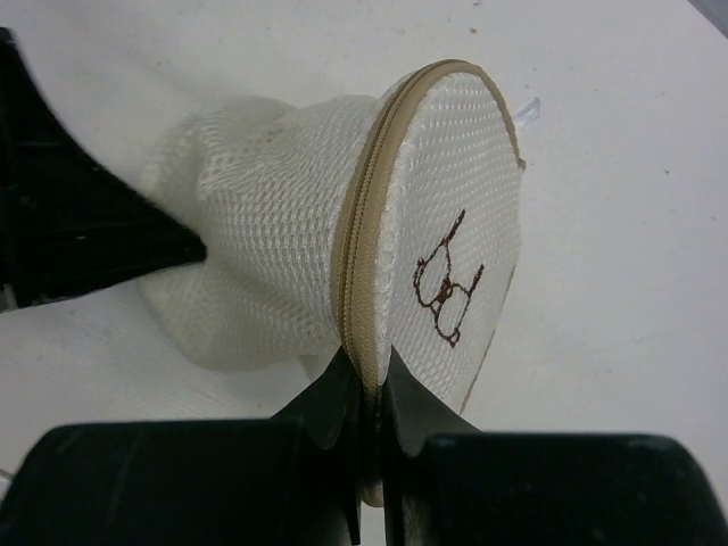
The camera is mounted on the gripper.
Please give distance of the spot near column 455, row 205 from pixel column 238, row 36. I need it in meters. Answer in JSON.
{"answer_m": 0.277}
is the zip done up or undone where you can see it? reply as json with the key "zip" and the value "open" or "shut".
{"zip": "shut"}
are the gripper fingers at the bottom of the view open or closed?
they're closed, pinching what's between them.
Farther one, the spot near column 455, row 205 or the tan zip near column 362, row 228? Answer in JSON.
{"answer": "spot near column 455, row 205"}
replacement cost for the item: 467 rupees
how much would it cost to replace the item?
467 rupees
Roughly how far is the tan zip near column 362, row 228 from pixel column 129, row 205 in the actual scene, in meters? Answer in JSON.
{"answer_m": 0.135}
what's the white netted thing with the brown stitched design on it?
it's a mesh laundry bag.
